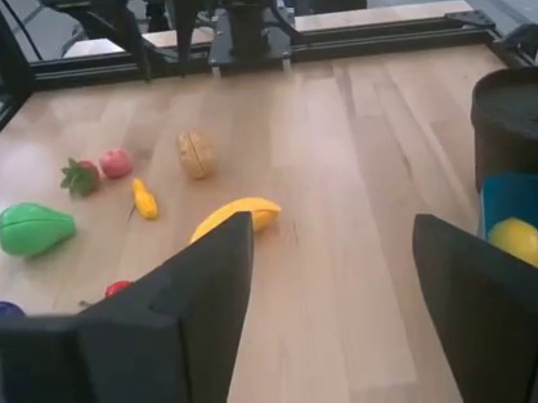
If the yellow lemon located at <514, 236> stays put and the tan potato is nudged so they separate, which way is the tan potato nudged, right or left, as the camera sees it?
Left
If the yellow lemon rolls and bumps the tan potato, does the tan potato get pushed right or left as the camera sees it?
Left
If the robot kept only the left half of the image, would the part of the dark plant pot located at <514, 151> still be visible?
No
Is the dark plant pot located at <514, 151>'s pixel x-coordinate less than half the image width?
No
